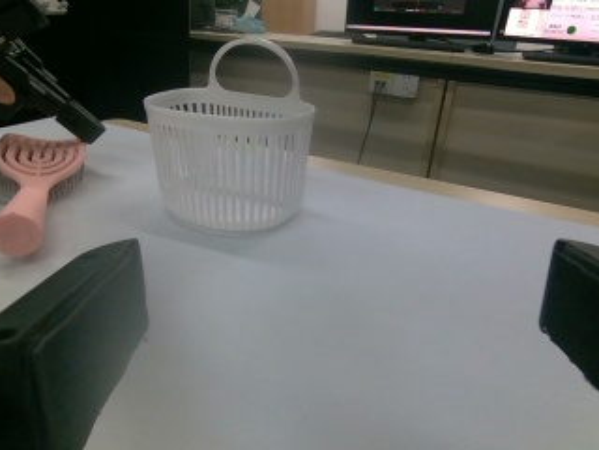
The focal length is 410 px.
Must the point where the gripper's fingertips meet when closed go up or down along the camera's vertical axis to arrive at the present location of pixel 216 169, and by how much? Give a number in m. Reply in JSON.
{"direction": "up", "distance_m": 0.047}

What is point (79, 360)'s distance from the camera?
0.062 m

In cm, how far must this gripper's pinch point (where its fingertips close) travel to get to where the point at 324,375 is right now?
11.7

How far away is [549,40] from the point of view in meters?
1.439

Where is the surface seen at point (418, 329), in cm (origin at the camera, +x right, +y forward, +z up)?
(7.0, 23.9, -6.1)

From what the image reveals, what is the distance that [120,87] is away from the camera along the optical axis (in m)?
1.299

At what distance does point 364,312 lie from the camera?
0.251 meters

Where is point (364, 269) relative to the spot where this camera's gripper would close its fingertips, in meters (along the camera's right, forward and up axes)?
(0.036, 0.181, -0.025)

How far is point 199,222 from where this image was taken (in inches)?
13.02

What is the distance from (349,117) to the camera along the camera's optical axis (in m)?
1.535

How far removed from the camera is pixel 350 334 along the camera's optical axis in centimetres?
23.3

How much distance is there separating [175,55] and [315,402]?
139.2 cm

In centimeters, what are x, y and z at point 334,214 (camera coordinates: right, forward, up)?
(3.2, 36.9, 0.9)

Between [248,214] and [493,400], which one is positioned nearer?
[493,400]

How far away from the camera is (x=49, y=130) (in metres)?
0.568

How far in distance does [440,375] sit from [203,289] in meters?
0.151

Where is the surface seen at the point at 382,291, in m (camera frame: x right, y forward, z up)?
(0.056, 0.270, -0.044)

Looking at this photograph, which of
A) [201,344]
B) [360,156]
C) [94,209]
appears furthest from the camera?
[360,156]

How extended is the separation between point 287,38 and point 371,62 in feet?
1.190

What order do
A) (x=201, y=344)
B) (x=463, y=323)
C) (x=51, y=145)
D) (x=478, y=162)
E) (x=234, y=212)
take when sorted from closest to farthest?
1. (x=201, y=344)
2. (x=463, y=323)
3. (x=234, y=212)
4. (x=51, y=145)
5. (x=478, y=162)

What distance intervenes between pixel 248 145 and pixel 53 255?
0.160m

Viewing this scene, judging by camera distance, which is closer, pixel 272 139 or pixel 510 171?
pixel 272 139

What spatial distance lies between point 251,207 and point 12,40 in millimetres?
263

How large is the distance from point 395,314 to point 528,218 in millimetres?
210

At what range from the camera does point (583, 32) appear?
138.7 centimetres

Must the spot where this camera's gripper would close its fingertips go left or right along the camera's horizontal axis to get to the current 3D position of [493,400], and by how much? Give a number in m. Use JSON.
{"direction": "right", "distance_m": 0.084}

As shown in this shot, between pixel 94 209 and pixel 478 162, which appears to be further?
pixel 478 162
